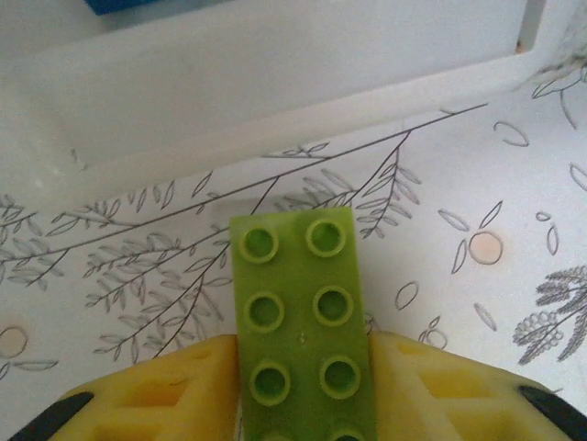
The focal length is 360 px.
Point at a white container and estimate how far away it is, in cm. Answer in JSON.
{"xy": [275, 83], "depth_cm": 6.2}
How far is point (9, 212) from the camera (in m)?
0.101
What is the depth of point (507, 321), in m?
0.095
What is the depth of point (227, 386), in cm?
8.1
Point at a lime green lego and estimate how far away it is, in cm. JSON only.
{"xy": [303, 322], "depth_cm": 8.4}
